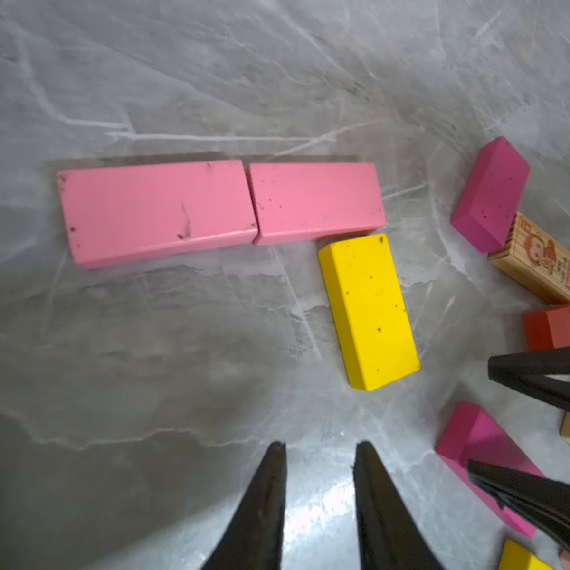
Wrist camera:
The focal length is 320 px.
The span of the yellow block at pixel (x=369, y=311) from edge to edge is 3 centimeters.
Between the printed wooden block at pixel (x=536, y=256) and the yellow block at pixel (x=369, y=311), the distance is 12 centimeters.
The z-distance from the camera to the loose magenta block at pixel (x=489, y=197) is 18 centimeters.
